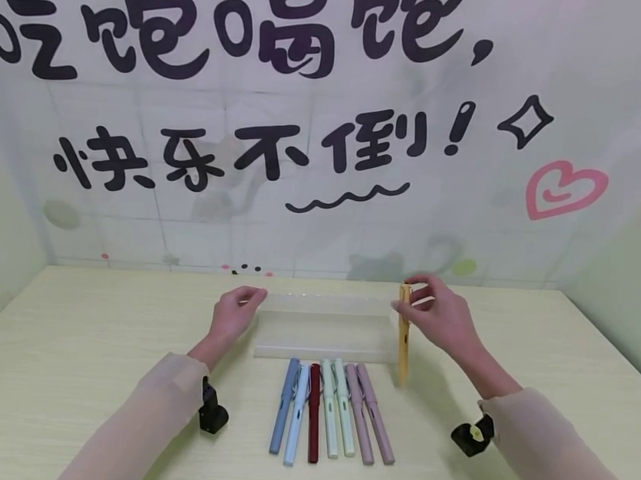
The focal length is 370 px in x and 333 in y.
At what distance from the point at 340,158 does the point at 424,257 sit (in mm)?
275

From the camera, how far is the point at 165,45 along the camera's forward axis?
430mm

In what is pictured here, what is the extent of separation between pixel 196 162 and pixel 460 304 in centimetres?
42.4

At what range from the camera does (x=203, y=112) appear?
495 millimetres

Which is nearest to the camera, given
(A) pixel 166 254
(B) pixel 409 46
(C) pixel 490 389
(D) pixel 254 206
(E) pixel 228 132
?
(C) pixel 490 389

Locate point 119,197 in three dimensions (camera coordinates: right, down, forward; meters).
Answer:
(-0.334, -0.078, 0.574)

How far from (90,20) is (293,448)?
613 mm

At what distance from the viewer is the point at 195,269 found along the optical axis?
69.7cm

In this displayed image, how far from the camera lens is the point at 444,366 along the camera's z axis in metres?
0.565

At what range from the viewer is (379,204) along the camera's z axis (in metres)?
0.635

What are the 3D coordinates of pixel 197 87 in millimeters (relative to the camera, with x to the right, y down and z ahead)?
(-166, -227, 473)

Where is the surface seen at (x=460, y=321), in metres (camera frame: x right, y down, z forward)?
(0.159, 0.103, 0.447)

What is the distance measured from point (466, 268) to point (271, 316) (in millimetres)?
381

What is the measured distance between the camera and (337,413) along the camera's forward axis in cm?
47.9

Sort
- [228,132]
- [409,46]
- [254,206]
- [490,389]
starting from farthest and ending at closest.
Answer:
[254,206] > [228,132] > [409,46] > [490,389]

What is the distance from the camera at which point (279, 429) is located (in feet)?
1.478

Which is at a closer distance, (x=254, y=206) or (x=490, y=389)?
(x=490, y=389)

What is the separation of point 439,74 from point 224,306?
1.497 ft

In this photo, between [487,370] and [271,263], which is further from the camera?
[271,263]

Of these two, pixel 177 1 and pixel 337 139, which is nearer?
pixel 177 1

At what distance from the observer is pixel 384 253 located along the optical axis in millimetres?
699

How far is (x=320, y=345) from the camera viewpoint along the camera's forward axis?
1.874 feet

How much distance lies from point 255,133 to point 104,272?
42.9cm
